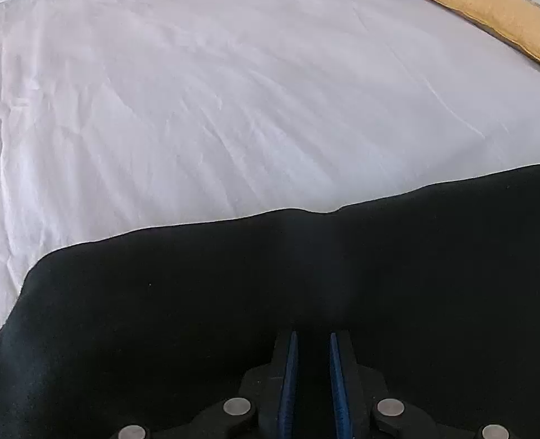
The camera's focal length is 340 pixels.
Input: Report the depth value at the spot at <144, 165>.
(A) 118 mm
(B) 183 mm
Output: (B) 183 mm
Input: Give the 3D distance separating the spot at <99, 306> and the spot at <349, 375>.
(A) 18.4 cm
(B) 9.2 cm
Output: (B) 9.2 cm
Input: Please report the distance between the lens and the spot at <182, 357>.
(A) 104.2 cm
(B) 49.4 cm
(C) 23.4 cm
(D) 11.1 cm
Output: (D) 11.1 cm
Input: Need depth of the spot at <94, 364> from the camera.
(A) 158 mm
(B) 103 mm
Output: (B) 103 mm
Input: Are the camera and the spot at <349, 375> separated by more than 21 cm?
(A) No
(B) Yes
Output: (A) No
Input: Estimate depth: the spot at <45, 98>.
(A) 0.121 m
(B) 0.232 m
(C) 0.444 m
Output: (B) 0.232 m
